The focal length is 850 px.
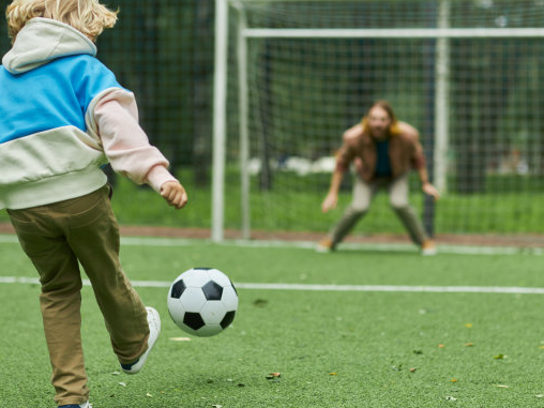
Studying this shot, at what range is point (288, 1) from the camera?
9.54m

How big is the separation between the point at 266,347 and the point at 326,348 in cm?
29

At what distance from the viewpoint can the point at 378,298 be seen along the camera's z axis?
18.7 ft

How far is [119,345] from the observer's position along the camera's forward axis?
318 centimetres

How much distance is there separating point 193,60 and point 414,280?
1173 centimetres

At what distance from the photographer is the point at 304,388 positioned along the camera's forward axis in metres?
3.41

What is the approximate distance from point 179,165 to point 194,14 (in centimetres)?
316

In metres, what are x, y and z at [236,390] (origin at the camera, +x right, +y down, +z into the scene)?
(-0.14, 0.74, 3.38)

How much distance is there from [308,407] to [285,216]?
309 inches

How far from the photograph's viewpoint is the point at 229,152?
10.6 meters

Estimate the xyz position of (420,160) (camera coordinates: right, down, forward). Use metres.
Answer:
(1.44, -0.43, 8.24)

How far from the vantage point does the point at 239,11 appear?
957cm

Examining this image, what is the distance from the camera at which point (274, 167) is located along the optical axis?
1084 cm

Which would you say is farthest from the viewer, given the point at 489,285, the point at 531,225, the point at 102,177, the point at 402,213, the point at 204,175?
the point at 204,175

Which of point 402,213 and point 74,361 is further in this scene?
point 402,213

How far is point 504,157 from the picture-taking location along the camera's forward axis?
13.3 meters

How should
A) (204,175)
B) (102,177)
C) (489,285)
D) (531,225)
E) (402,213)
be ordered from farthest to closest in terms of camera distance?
(204,175) > (531,225) > (402,213) > (489,285) > (102,177)

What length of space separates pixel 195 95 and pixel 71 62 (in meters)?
13.4

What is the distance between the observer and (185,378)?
360cm

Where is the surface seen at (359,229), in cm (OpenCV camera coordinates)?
(113, 33, 1101)

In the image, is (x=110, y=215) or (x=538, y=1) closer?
(x=110, y=215)

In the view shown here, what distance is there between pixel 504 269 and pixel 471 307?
78.6 inches

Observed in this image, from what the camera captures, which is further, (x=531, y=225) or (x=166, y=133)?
(x=166, y=133)
